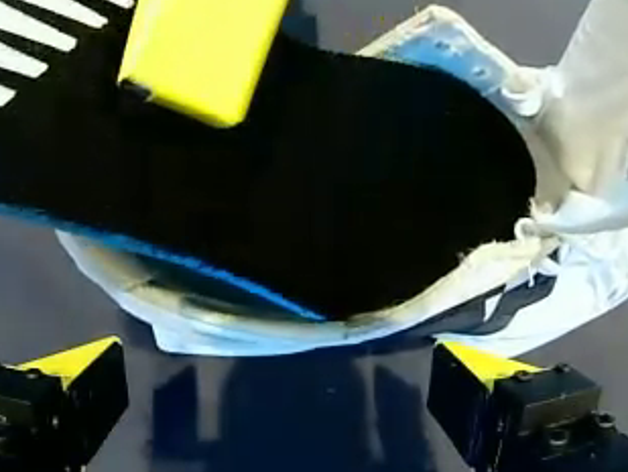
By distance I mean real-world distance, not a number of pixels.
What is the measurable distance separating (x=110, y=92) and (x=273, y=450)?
178 millimetres

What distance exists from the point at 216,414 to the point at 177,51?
174 mm

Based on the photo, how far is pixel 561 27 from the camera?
0.847 feet

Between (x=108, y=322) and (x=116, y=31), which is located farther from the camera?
(x=108, y=322)

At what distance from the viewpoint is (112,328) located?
0.20 metres

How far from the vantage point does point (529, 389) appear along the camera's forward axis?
8.3 cm

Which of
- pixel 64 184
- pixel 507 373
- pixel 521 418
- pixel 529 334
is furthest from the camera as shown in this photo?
pixel 529 334

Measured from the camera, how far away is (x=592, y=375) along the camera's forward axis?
196 mm

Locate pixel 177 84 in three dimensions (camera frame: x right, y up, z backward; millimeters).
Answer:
(-20, 22, -58)

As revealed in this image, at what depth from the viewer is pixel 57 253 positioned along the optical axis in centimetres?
20.4

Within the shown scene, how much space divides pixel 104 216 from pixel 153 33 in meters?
0.03

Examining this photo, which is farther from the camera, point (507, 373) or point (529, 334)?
point (529, 334)

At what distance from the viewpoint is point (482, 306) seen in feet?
0.47

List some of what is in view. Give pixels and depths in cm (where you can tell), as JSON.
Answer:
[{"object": "shoe", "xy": [576, 243]}, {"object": "black insole", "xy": [9, 80], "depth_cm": 4.5}]

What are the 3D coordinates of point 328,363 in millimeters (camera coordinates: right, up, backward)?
(7, -60, -196)

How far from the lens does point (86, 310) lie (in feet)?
0.65

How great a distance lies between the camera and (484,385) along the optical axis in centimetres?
9.6

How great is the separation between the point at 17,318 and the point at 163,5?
0.703ft
